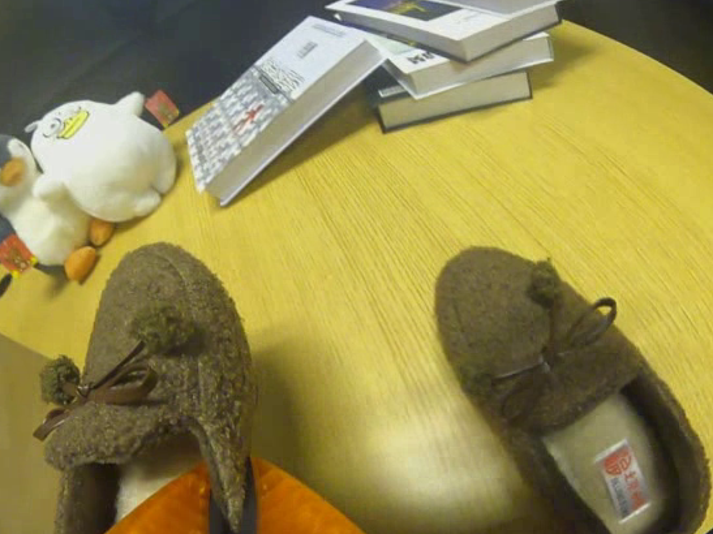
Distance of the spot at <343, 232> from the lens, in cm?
36.7 cm.
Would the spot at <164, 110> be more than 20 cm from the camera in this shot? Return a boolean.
True
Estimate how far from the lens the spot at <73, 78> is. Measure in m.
0.565 m.
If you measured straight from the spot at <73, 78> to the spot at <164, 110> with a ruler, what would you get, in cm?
27.5 cm.
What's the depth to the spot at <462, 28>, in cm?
33.0 cm.
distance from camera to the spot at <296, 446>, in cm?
27.2 cm.
